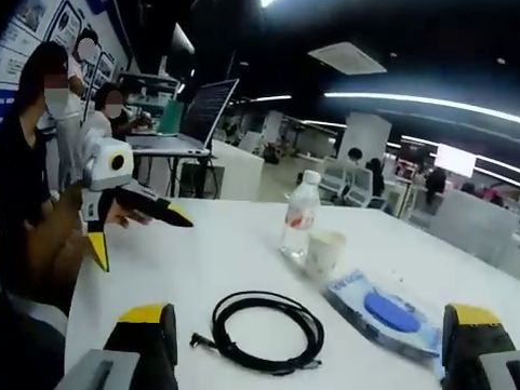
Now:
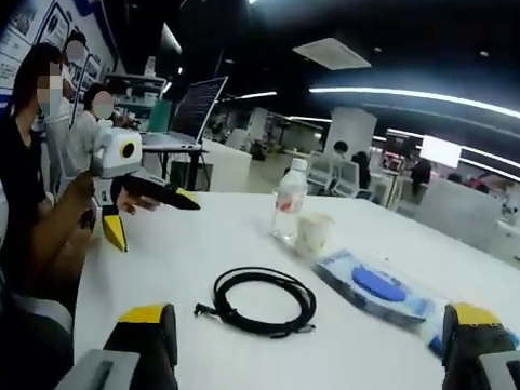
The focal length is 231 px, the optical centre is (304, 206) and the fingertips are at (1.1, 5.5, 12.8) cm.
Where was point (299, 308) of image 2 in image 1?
[305, 341]
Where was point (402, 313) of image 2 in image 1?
[416, 347]
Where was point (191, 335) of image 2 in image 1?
[188, 364]
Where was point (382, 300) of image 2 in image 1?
[394, 332]
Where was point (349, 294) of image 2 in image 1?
[360, 324]
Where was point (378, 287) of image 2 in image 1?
[392, 316]
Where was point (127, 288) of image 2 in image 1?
[120, 303]
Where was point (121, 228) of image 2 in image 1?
[104, 248]
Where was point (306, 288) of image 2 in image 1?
[313, 317]
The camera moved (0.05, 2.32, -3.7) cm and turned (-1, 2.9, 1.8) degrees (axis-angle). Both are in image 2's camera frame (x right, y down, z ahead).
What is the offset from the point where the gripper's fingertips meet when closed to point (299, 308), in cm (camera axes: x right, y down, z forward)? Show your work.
In image 1: (305, 341)
Lens distortion: too large to triangulate
Estimated depth ≈ 29.3 cm
Right of the camera ≈ -0.7 cm
Down from the camera ≈ 14.0 cm
From the fingertips = (right, down, depth) − fingertips = (-0.7, 14.0, 29.3) − (1.1, 5.5, 12.8) = (-1.8, 8.5, 16.5) cm
Would closing now pinch that exact spot? no
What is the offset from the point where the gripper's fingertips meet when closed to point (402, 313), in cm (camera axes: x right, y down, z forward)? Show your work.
In image 1: (416, 347)
Lens distortion: too large to triangulate
Estimated depth ≈ 28.8 cm
Right of the camera ≈ 14.3 cm
Down from the camera ≈ 15.7 cm
From the fingertips = (right, down, depth) − fingertips = (14.3, 15.7, 28.8) − (1.1, 5.5, 12.8) = (13.2, 10.2, 16.0) cm
Would closing now pinch that exact spot? no
